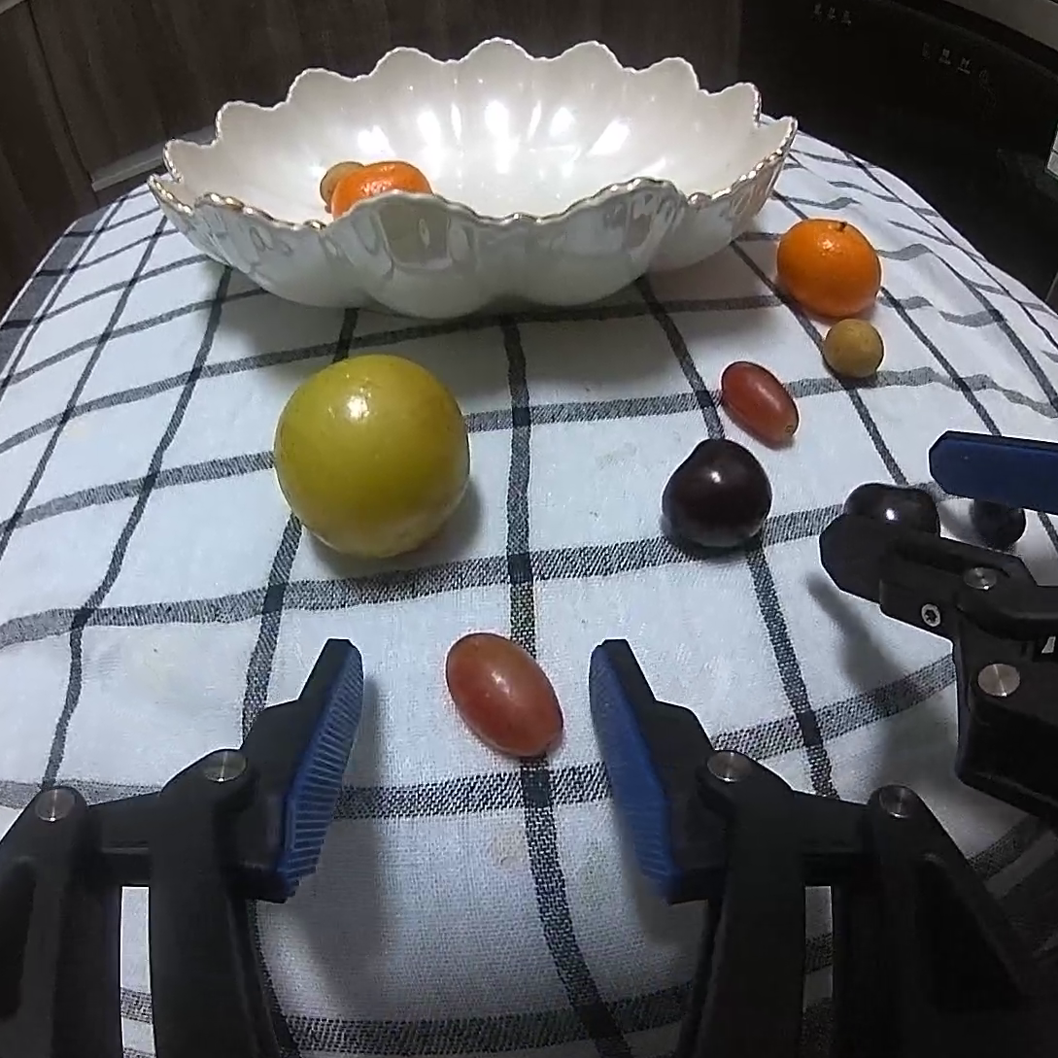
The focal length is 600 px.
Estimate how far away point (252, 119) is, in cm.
26.6
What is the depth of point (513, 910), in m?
0.097
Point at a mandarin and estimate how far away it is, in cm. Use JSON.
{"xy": [830, 268], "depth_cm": 18.7}
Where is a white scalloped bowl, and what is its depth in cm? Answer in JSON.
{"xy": [576, 171], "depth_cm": 28.8}
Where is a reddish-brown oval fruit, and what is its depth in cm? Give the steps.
Location: (500, 689)
Edge pixels: (463, 718), (543, 671)
Size in the image = sqrt((543 - 463)^2 + (718 - 671)^2) = 93 px
Real size ≈ 1.9 cm
Depth = focal length * real size / size in the image = 600 * 1.9 / 93 = 12.3 cm
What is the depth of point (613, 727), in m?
0.099
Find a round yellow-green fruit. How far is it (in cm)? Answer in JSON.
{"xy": [371, 448], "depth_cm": 12.3}
